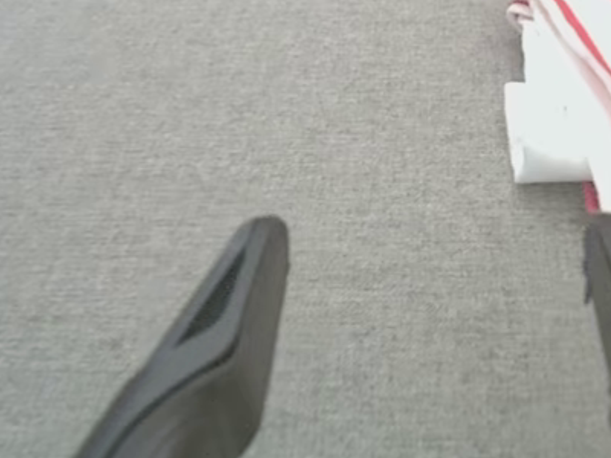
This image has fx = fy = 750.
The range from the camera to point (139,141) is 22.8 centimetres.
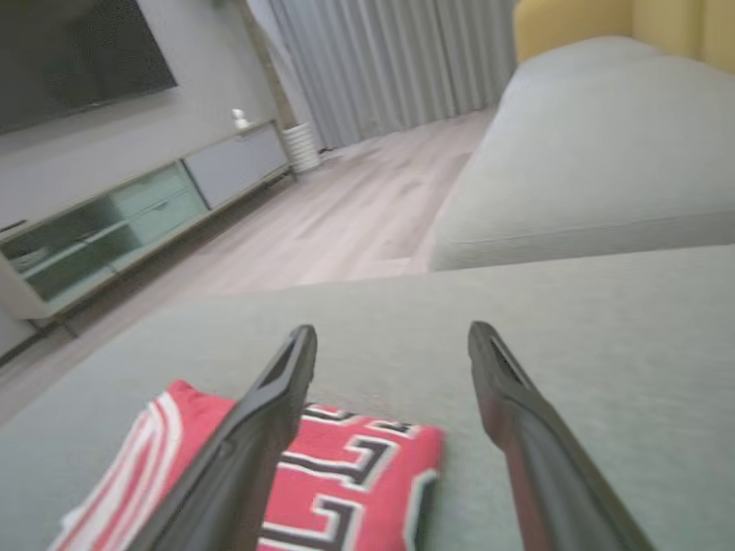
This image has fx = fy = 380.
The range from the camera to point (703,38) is 104.6 centimetres.
